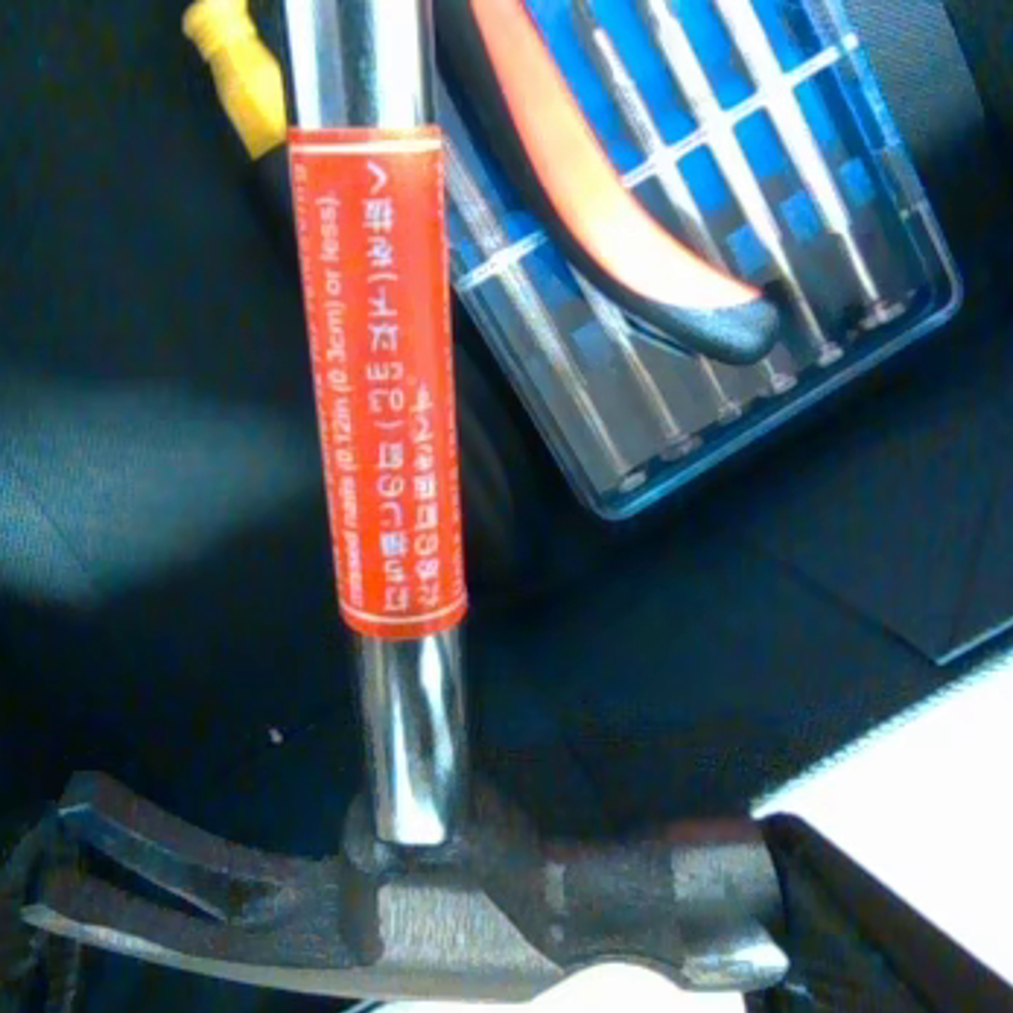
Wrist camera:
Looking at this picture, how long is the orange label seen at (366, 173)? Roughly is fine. Approximately 4 cm
